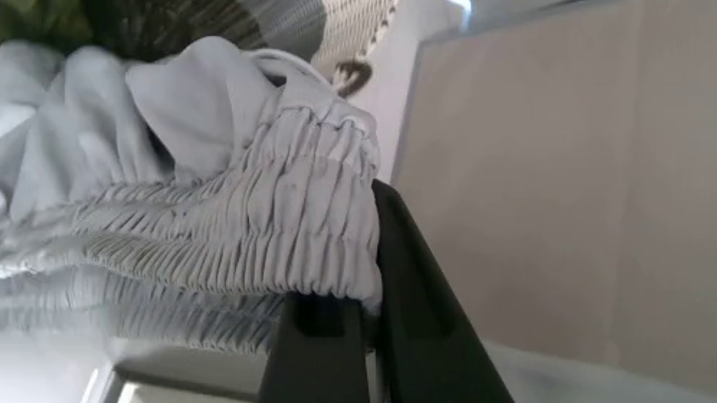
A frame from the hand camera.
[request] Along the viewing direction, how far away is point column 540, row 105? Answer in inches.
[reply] around 42.0 inches
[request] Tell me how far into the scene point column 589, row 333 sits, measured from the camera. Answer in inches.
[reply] around 33.9 inches
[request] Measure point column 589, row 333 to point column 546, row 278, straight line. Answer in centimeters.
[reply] around 12.3 centimeters
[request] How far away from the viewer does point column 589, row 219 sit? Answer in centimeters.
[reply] around 92.7 centimeters
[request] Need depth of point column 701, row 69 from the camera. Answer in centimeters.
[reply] around 89.1 centimeters
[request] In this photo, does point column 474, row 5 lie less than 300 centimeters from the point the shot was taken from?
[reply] yes
